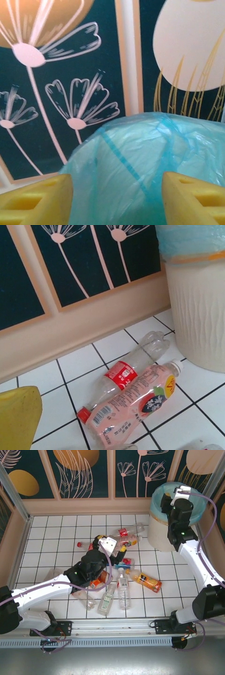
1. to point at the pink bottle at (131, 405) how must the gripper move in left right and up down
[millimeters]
left by 10, down by 219
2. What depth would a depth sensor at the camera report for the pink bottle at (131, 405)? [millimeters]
362
